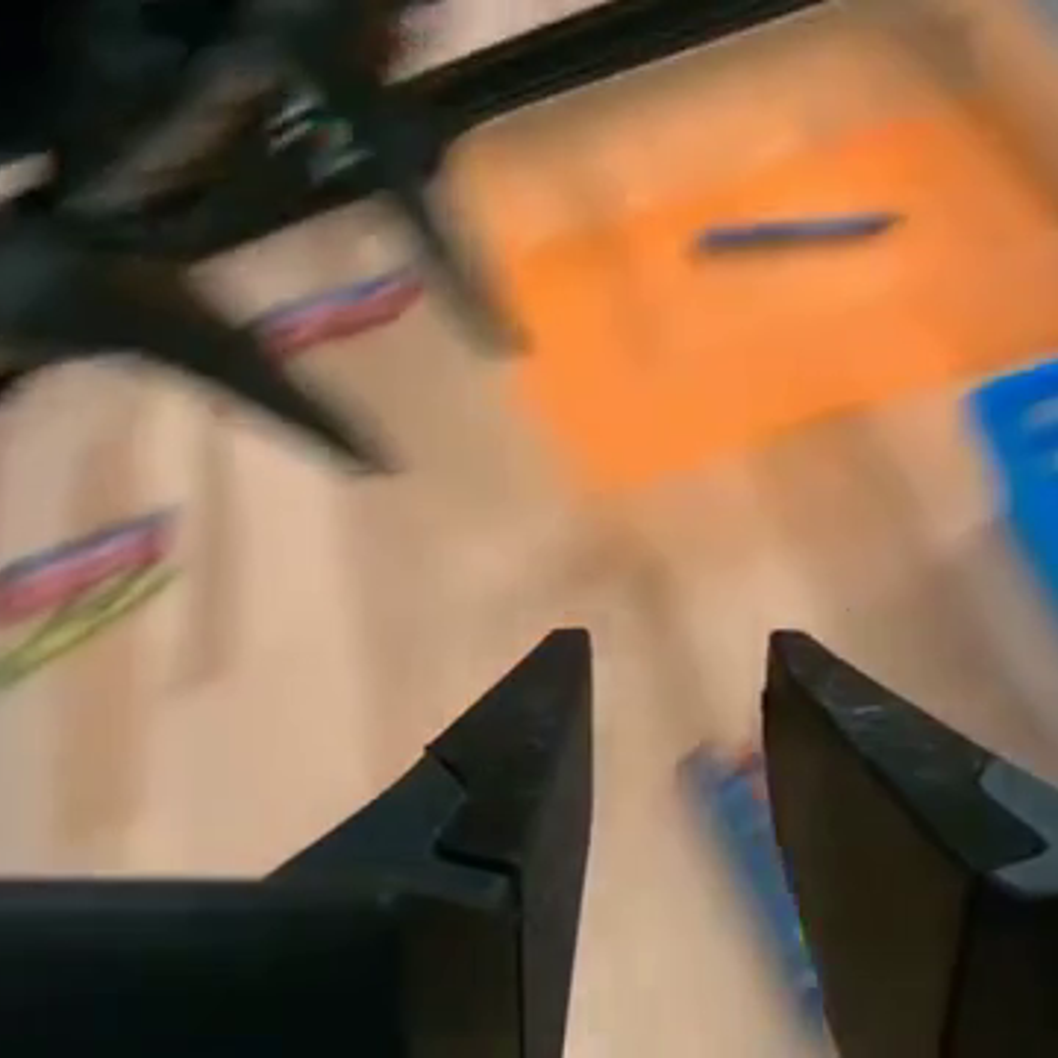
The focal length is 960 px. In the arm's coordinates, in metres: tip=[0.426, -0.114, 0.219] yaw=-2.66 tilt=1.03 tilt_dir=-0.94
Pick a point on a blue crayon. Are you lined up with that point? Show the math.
Blue crayon: pixel (856, 224)
Going straight down, the gripper lands at: (820, 1025)
Error right in the image ≈ 0.060 m
Error up in the image ≈ 0.324 m
Image right, in the arm's axes = (cos(yaw), sin(yaw)) = (cos(-2.66), sin(-2.66)) = (-0.886, -0.463)
Image up, in the arm's axes = (-sin(yaw), cos(yaw)) = (0.463, -0.886)
Move = error right × image right + error up × image up = 0.060 × (-0.886, -0.463) + 0.324 × (0.463, -0.886) = (0.097, -0.315) m
Target = tip + move = (0.426, -0.114) + (0.097, -0.315) = (0.523, -0.429) m
Distance to move = √(0.097² + (-0.315)²) = 0.330 m
Lined up (within 0.02 m)? 0.330 ≥ 0.02, so no
